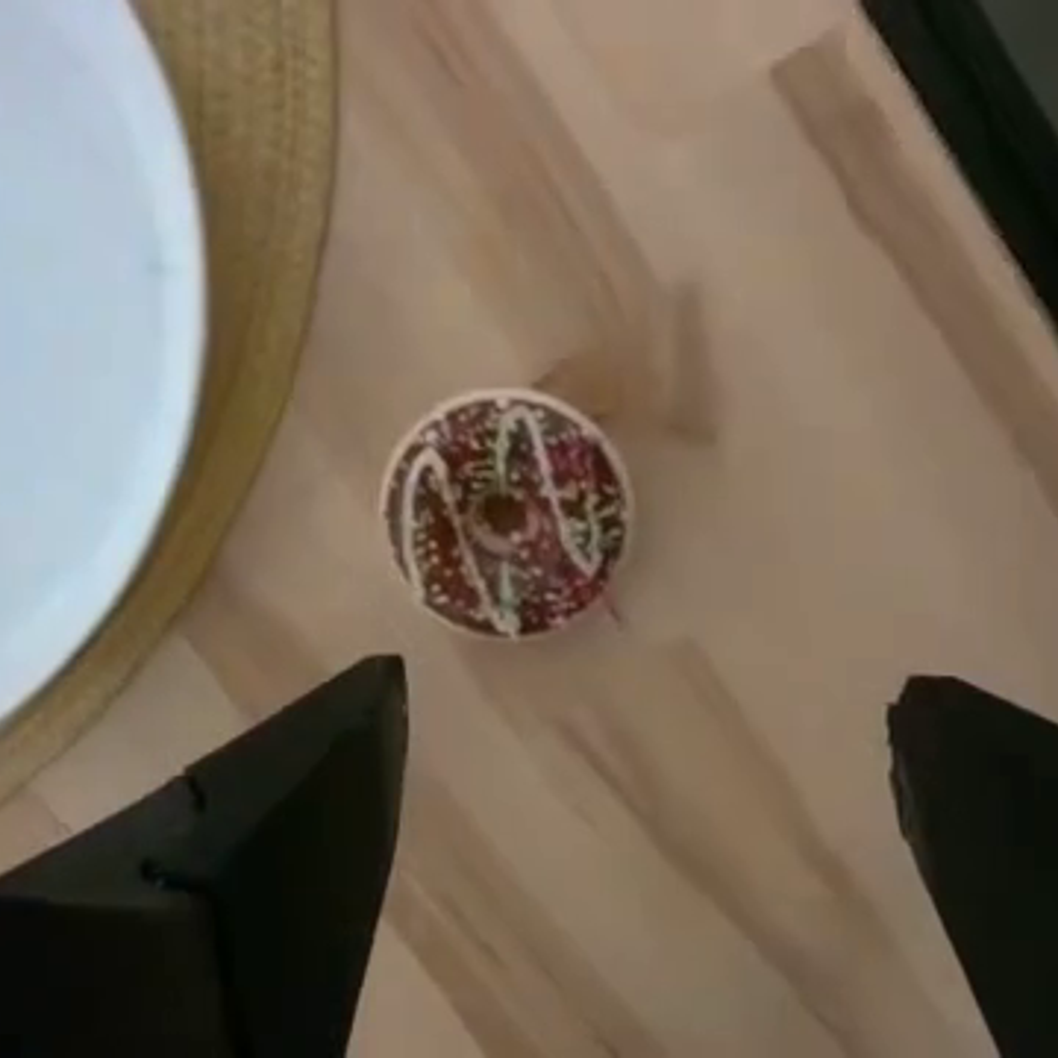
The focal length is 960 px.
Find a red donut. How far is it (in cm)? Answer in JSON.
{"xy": [509, 483], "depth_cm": 18.1}
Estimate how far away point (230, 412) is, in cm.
19.0
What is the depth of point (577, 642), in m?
0.200
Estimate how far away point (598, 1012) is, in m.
0.211
